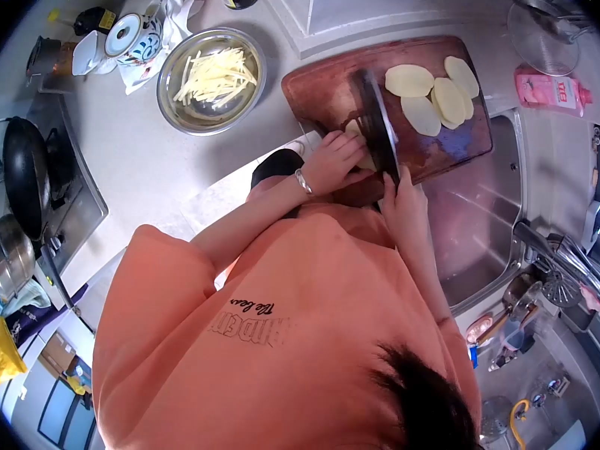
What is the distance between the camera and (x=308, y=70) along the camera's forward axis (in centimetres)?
31.1

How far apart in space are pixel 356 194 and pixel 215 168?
0.863 feet

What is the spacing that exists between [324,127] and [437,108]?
219 millimetres

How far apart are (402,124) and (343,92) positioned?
116mm

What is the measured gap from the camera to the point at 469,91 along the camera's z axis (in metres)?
0.30

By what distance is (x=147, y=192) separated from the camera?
16.27 inches

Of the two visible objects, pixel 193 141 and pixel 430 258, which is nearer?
pixel 430 258

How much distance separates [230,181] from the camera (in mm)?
1269

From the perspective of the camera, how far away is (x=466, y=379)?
0.19 meters

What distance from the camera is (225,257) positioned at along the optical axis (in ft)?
1.05

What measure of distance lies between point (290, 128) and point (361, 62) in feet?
0.56

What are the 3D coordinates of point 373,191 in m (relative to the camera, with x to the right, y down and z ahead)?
(0.131, -0.060, 0.395)

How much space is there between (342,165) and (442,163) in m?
0.22

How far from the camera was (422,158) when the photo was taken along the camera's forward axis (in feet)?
1.21

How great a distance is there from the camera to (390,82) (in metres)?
0.31

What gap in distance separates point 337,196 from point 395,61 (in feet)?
0.89

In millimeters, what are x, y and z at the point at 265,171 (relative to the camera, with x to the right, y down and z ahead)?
(-90, -138, 582)

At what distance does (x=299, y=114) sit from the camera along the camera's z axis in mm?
343

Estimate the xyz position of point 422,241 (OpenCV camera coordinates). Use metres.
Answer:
(0.170, 0.022, 0.290)
